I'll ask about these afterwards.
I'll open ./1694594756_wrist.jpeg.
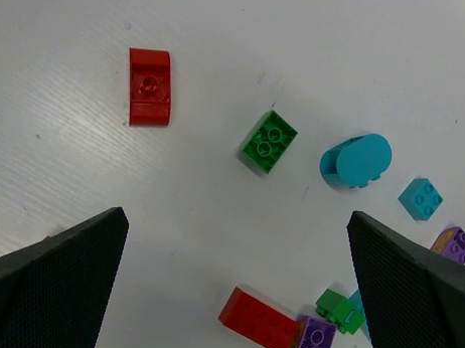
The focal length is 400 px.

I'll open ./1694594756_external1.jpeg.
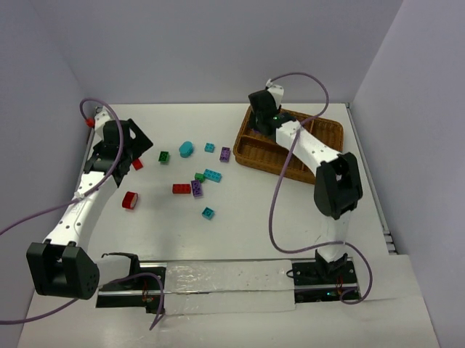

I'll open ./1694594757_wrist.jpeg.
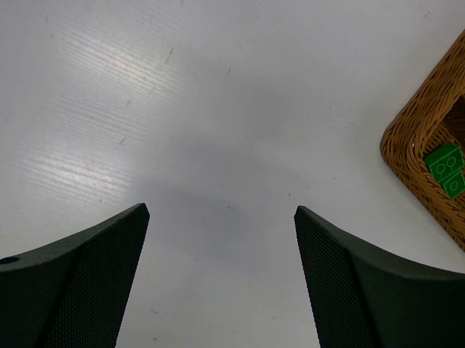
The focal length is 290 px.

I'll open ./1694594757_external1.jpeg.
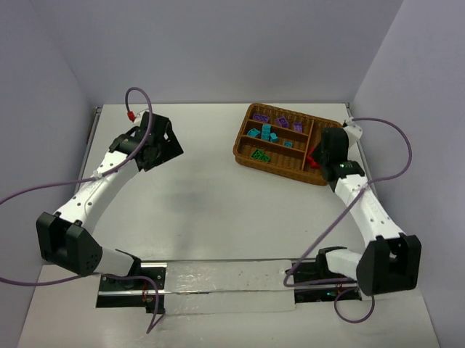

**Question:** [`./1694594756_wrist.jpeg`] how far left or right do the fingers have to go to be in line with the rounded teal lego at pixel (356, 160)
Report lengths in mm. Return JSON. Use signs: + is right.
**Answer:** {"right_mm": 99}

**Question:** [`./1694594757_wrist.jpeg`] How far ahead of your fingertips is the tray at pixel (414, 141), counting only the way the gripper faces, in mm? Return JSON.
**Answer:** {"estimate_mm": 147}

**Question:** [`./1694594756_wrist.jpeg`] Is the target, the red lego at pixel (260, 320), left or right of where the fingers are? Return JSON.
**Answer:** {"estimate": "right"}

